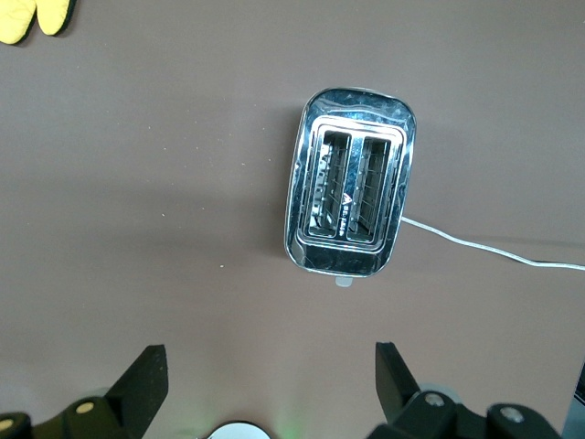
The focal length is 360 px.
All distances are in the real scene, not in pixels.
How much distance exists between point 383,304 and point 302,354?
0.188 m

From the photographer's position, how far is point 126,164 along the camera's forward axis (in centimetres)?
62.5

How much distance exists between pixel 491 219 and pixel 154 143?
0.625 metres

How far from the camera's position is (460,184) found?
63.5cm

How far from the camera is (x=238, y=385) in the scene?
0.708 metres

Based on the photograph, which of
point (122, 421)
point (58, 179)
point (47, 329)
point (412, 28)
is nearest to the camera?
point (122, 421)

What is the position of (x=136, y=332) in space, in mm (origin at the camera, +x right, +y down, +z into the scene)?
(-308, 217, 685)

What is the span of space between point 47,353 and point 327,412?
0.571m

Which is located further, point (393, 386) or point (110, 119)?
point (110, 119)

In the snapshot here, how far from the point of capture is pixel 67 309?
0.675 meters

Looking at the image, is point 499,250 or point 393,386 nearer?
point 393,386

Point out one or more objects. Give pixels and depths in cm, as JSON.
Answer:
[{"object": "toaster", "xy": [350, 194], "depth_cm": 45.7}]

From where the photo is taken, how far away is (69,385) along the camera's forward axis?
2.314 feet

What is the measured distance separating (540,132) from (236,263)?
0.594 m

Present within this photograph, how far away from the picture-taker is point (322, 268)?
0.479 metres

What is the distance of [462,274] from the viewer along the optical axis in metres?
0.667

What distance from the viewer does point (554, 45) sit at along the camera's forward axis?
1.942ft

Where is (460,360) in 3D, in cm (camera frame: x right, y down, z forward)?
(33.1, 28.0, 70.2)
